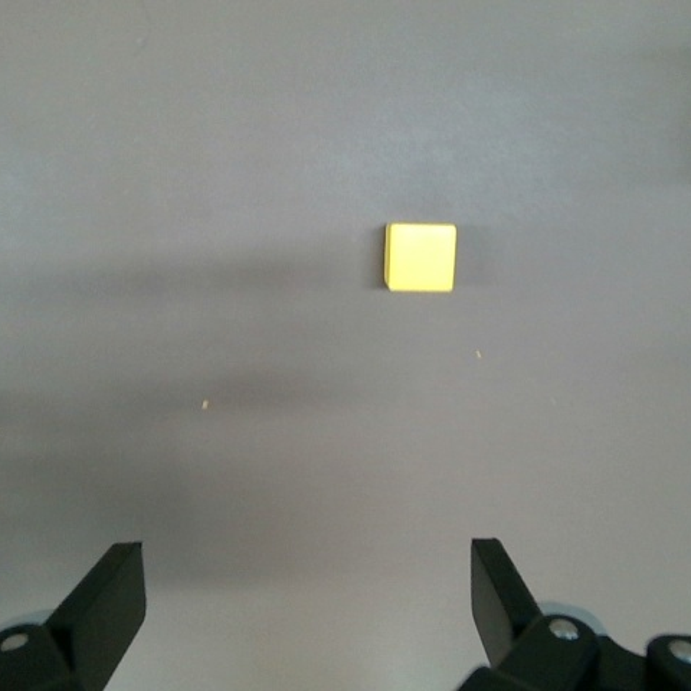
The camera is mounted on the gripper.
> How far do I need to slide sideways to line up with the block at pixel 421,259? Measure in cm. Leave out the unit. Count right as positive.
+7.0
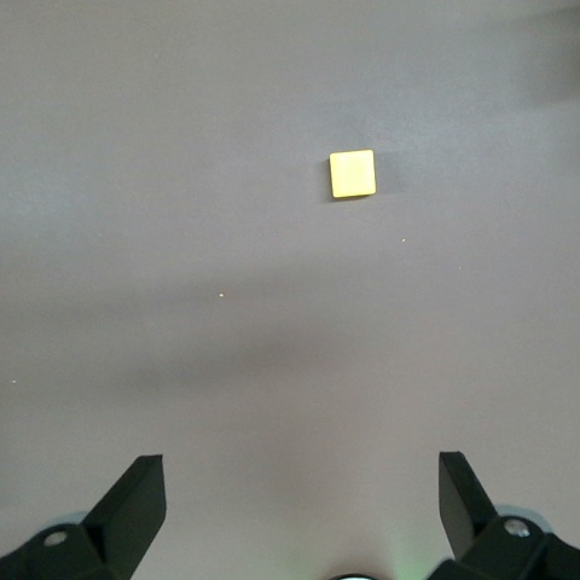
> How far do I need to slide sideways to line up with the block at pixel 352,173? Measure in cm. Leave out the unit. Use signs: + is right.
+3.6
